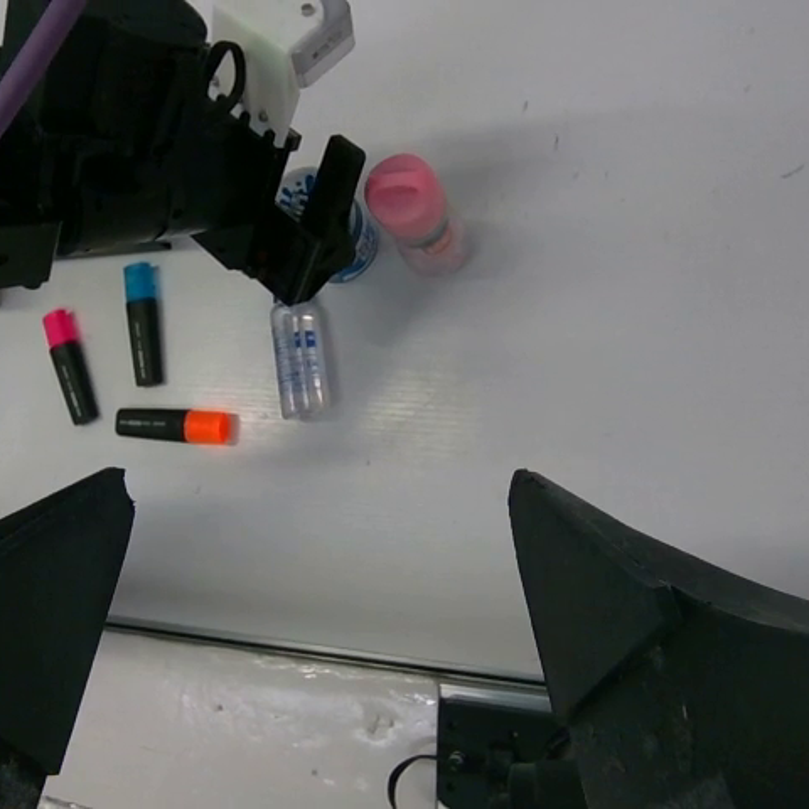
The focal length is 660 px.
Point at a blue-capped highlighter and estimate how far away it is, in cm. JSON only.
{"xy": [144, 310], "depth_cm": 55.4}
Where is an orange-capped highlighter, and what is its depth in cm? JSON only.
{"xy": [162, 425], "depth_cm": 53.7}
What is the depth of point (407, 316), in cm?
49.1
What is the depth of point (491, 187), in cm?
47.8
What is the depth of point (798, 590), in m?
0.39
